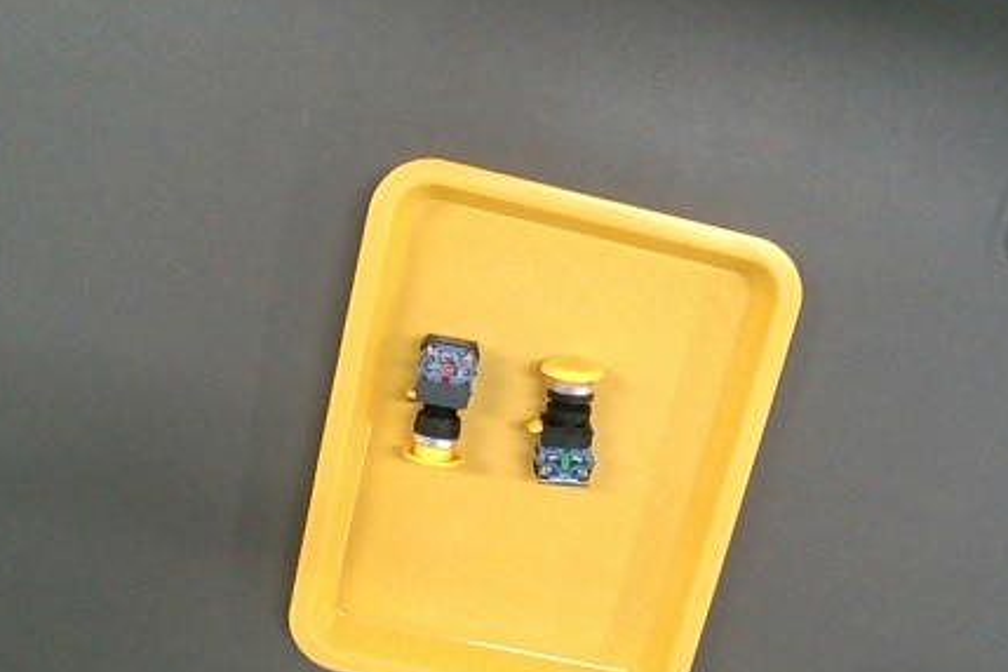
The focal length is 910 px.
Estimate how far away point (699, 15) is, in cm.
53.9
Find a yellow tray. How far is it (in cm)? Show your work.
Pixel: (475, 579)
Edges: (333, 401), (739, 500)
Size in pixels = √((739 - 333)² + (500 - 401)²) = 418 px
Real size ≈ 26.2 cm
Distance from the camera = focal length × real size / size in pixels = 910 × 26.2 / 418 = 57.0 cm
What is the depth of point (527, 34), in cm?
53.9
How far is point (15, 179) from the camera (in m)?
0.55
